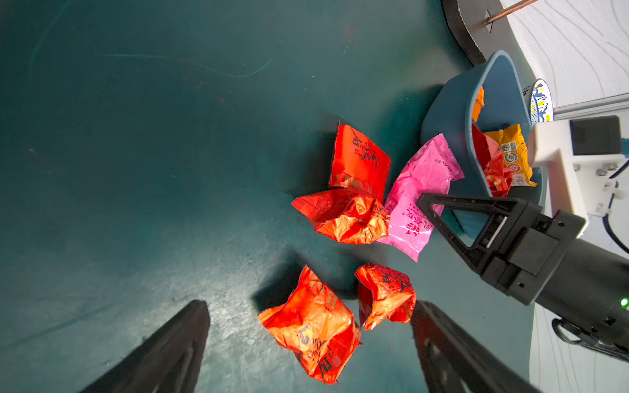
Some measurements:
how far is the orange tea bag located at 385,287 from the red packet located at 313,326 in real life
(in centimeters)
7 cm

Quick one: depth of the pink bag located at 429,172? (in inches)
9 in

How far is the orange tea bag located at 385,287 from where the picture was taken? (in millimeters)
196 mm

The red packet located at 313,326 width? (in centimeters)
7 cm

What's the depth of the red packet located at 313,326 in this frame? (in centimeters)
17 cm

